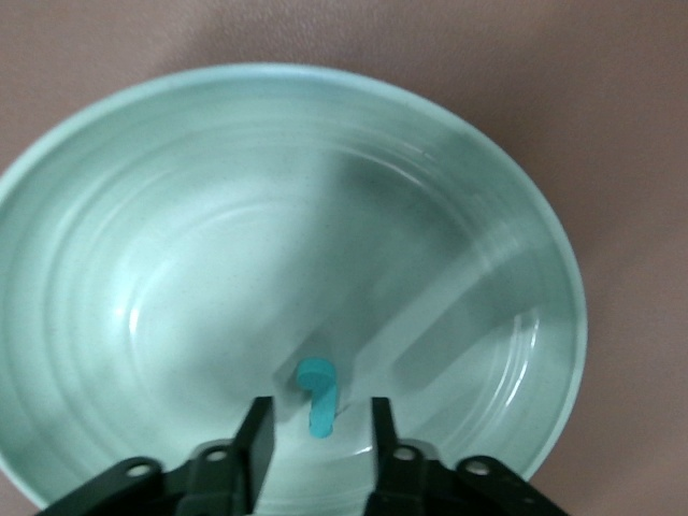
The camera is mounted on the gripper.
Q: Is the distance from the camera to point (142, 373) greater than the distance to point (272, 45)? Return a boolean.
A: True
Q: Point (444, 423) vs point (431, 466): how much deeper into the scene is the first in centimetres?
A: 4.6
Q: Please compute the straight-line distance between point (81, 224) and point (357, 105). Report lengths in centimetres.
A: 9.1
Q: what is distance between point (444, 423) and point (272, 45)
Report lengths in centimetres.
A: 14.7
